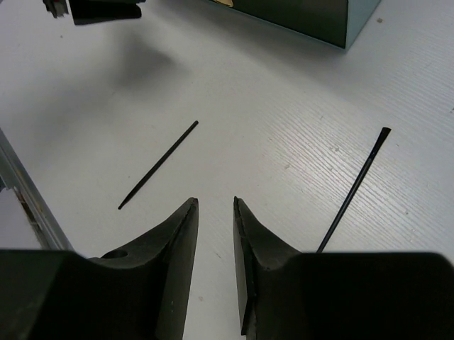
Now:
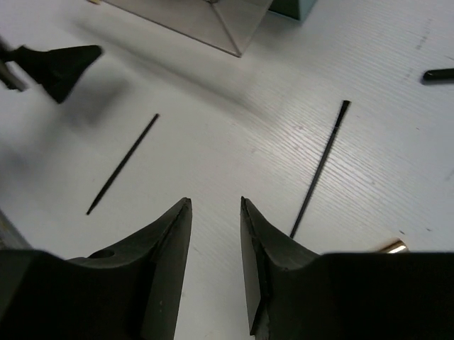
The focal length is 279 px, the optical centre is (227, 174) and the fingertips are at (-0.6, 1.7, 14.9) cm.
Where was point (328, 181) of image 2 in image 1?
[360, 206]
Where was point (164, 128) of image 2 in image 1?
[201, 135]
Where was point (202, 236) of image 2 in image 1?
[225, 242]
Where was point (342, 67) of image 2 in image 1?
[386, 95]
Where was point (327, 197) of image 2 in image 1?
[357, 222]
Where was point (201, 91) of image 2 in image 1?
[242, 104]
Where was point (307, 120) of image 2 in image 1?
[344, 142]
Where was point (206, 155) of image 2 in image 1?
[239, 166]
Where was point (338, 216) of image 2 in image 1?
[366, 242]
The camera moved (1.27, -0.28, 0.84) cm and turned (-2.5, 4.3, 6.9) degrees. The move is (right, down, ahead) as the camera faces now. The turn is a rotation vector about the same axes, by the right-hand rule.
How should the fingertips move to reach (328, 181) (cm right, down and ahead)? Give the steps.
In image 1: (360, 206)
Lens distortion: small
With the camera's turn undone = (360, 206) rotated by (2.5, -4.3, -6.9) degrees = (337, 179)
Parallax in x = 337 - 328 = 9 px, too small to triangulate
Depth: about 28.2 cm
Right of the camera = (x - centre x) * depth / focal length = (328 - 227) * 28.2 / 279 = 10.2 cm
Down from the camera = (y - centre y) * depth / focal length = (181 - 174) * 28.2 / 279 = 0.7 cm
From the fingertips = (right, down, depth) - fingertips = (10.2, 0.7, 28.2) - (-0.6, 1.7, 14.9) = (10.8, -1.0, 13.3) cm
Between the fingers? no
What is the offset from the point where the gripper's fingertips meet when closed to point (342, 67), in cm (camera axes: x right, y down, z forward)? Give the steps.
In image 1: (386, 95)
Lens distortion: small
With the camera's turn undone = (386, 95) rotated by (2.5, -4.3, -6.9) degrees = (351, 68)
Parallax in x = 351 - 342 = 9 px, too small to triangulate
Depth: about 29.3 cm
Right of the camera = (x - centre x) * depth / focal length = (342 - 227) * 29.3 / 279 = 12.1 cm
Down from the camera = (y - centre y) * depth / focal length = (67 - 174) * 29.3 / 279 = -11.2 cm
From the fingertips = (right, down, depth) - fingertips = (12.1, -11.2, 29.3) - (-0.6, 1.7, 14.9) = (12.7, -12.9, 14.4) cm
Between the fingers? no
